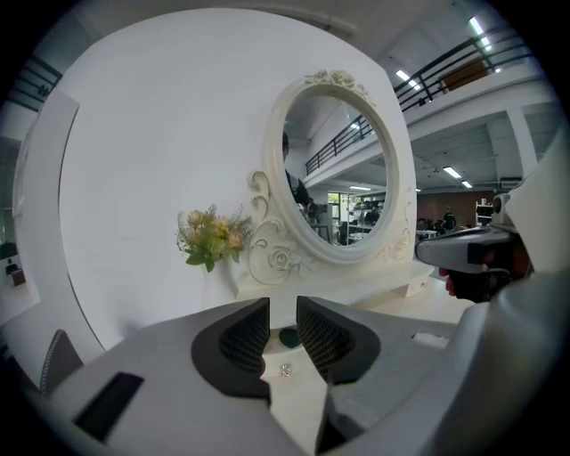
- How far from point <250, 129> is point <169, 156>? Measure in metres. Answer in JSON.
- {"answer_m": 0.233}
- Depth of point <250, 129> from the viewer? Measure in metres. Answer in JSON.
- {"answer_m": 0.303}
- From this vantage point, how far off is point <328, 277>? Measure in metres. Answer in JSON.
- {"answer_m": 0.400}
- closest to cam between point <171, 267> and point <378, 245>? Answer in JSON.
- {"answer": "point <171, 267>"}
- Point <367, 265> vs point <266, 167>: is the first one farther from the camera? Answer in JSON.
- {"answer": true}
